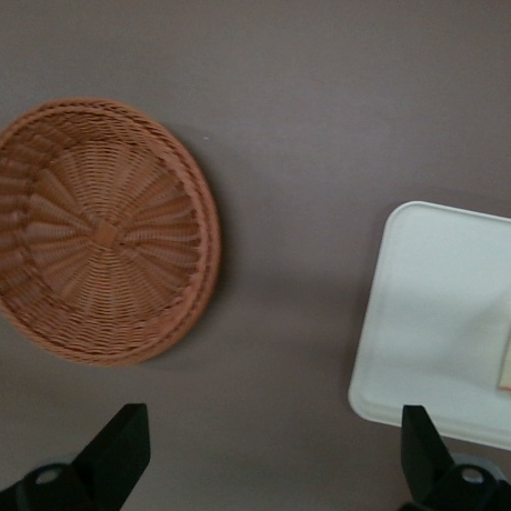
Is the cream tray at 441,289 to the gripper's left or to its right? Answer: Right.
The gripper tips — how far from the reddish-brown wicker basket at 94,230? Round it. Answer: 44 cm.
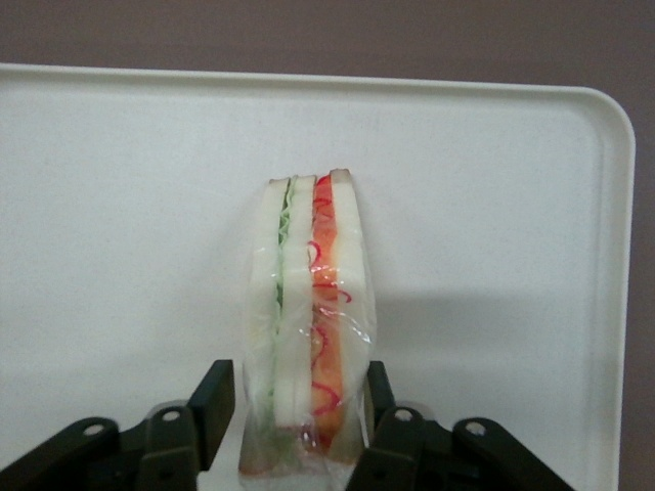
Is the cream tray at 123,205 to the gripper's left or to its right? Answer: Left.
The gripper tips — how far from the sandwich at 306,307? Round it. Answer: 4 cm.
